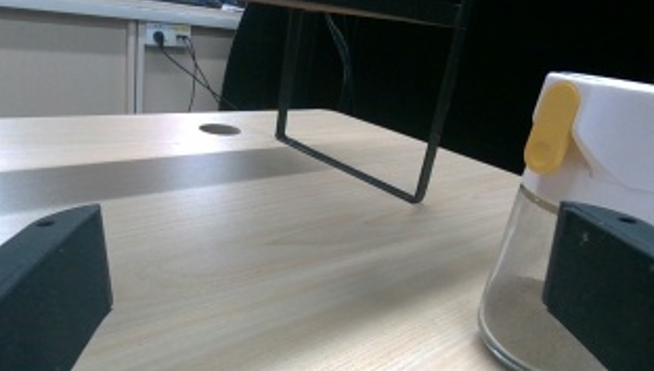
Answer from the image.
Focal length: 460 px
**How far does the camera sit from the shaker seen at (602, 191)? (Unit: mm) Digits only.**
189

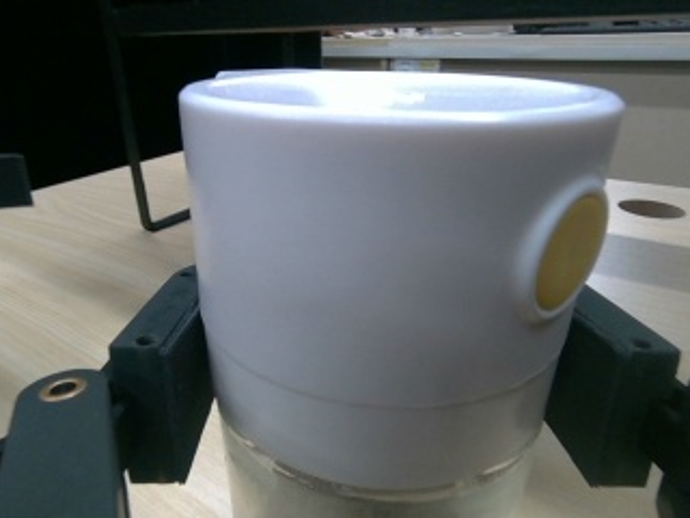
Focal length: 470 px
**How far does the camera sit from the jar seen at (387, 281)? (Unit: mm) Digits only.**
55

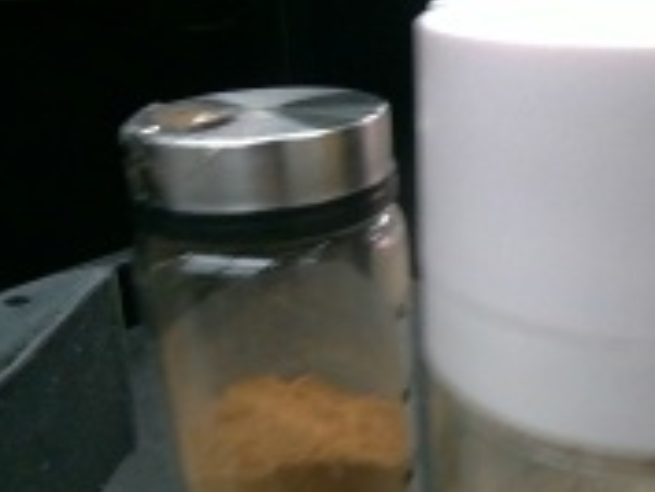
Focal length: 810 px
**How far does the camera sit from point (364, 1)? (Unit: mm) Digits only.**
1467

